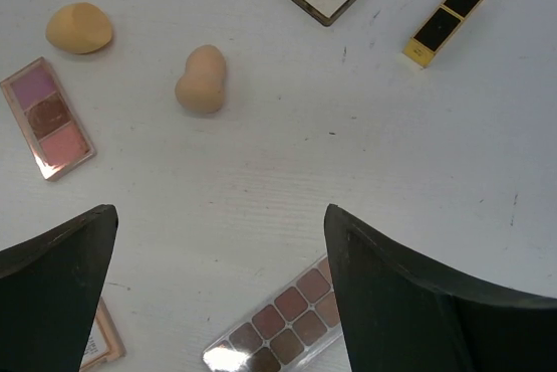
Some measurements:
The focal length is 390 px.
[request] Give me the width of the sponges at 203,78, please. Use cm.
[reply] 3.7
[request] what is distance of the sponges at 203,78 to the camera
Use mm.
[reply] 300
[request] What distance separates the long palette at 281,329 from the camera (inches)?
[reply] 11.2
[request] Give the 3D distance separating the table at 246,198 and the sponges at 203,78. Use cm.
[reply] 9.8
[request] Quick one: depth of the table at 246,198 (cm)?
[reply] 31.0
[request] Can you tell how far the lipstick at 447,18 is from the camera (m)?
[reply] 0.299
